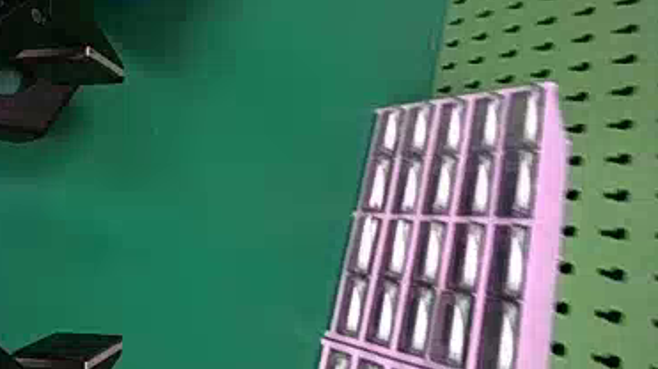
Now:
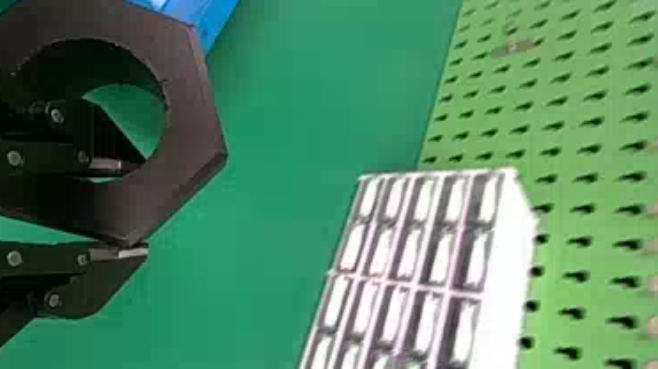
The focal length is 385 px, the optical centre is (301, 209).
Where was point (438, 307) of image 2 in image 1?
[483, 238]
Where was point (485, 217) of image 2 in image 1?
[529, 136]
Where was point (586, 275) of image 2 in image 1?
[625, 195]
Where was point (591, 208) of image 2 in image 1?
[629, 123]
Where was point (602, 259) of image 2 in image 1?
[644, 176]
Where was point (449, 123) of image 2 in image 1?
[462, 49]
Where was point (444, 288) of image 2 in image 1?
[486, 217]
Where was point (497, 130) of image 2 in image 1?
[517, 50]
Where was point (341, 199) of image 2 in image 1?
[356, 135]
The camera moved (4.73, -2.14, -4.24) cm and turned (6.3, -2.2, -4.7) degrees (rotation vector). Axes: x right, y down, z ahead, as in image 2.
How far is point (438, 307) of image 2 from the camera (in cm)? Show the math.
Match in image 1: (483, 238)
Lens distortion: small
Corrected for the turn = (483, 238) rotated by (-6.3, 2.2, 4.7) degrees = (500, 298)
Shift in x = 500 - 438 = 62 px
Pixels from centre = 500 - 301 = 199 px
Depth = (focal length * move right - pixels from centre * move ahead) / shift = (385 * 4.73 - 199 * (-4.24)) / 62 = (1821.05 - (-843.76)) / 62 = 2664.81 / 62 = 43.0 cm
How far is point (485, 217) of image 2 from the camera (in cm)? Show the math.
Match in image 1: (529, 136)
Lens distortion: small
Corrected for the turn = (529, 136) rotated by (-6.3, 2.2, 4.7) degrees = (550, 198)
Shift in x = 550 - 485 = 65 px
Pixels from centre = 550 - 301 = 249 px
Depth = (focal length * move right - pixels from centre * move ahead) / shift = (385 * 4.73 - 249 * (-4.24)) / 65 = (1821.05 - (-1055.76)) / 65 = 2876.81 / 65 = 44.3 cm
